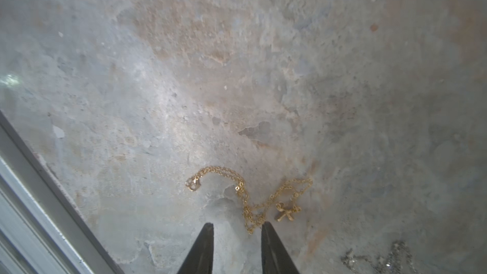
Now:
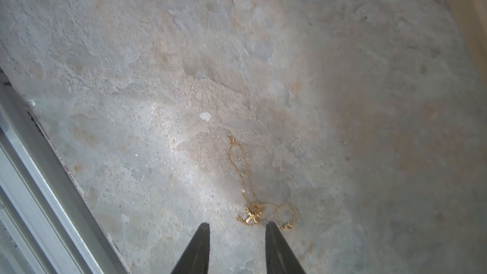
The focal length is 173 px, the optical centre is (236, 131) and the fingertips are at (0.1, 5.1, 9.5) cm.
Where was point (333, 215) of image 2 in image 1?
[348, 119]
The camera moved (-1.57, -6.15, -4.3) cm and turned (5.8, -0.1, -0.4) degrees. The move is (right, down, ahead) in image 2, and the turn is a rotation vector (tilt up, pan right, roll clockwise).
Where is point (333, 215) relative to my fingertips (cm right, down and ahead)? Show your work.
Same point in image 1: (348, 119)
Lens distortion: small, but non-square pixels can throw off triangulation
Depth by eye: about 14.4 cm
Right of the camera: about 8.1 cm
Down from the camera: about 6.5 cm
Offset = (right, down, depth) - fingertips = (8.1, 6.5, 14.4) - (0.1, 5.1, 9.5) = (8.0, 1.4, 4.9) cm
Between the fingers? no
